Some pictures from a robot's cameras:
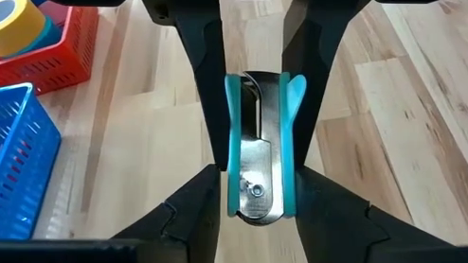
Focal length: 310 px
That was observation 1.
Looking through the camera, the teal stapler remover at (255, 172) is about 10 cm away.
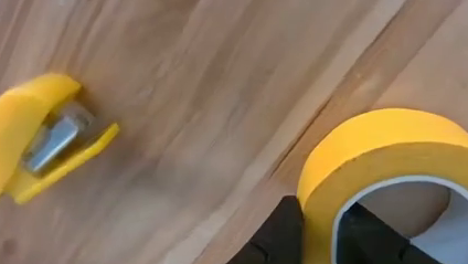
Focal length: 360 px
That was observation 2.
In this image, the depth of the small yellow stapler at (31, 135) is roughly 11 cm.
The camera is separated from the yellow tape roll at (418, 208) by 11 cm.
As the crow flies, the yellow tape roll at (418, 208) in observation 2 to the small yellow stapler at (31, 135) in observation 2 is 12 cm.
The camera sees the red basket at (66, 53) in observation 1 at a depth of 28 cm.
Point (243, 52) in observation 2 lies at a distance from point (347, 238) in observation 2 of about 6 cm.
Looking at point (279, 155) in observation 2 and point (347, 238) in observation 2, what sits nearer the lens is point (347, 238) in observation 2.
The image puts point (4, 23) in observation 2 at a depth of 11 cm.
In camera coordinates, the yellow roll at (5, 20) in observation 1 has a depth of 27 cm.
